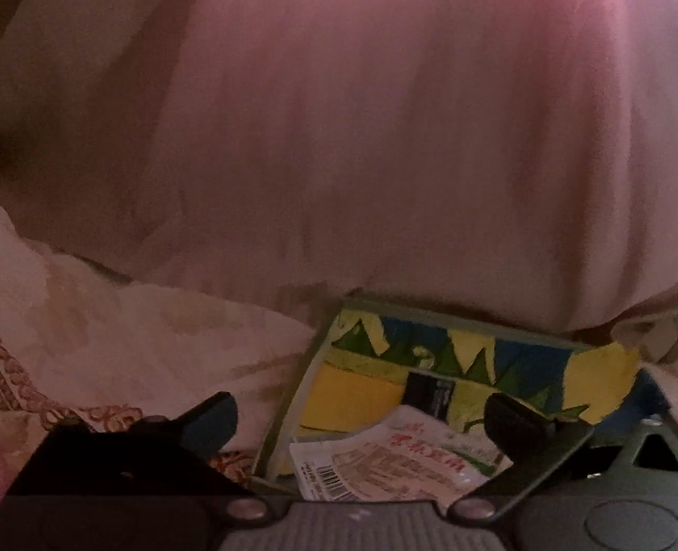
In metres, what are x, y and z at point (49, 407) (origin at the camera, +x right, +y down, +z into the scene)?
(-0.218, 0.093, 0.217)

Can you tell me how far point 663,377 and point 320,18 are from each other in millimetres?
628

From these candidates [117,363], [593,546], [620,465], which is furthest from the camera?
[117,363]

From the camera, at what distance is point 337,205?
0.498 m

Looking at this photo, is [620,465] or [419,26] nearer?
[620,465]

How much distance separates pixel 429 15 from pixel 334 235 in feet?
1.073

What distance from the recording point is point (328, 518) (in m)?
0.055

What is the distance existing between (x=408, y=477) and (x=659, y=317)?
449 millimetres

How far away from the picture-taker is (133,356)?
0.991ft

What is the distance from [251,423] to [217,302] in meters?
0.155

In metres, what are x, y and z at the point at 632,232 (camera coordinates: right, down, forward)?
(0.355, -0.060, 0.373)

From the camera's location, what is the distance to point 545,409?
0.315 metres

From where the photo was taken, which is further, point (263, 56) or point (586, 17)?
point (263, 56)

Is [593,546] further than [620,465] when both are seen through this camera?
No

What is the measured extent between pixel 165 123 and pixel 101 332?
298 mm

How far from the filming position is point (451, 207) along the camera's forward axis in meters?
0.463

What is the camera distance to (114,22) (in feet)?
1.447

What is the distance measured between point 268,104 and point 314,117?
0.206 ft

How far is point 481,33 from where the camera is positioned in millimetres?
405

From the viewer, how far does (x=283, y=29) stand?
1.370ft

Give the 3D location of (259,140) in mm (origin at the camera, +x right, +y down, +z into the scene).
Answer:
(-105, -177, 481)

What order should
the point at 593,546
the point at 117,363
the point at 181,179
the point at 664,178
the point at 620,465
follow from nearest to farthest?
the point at 593,546 → the point at 620,465 → the point at 117,363 → the point at 664,178 → the point at 181,179

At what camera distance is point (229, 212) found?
0.514 m
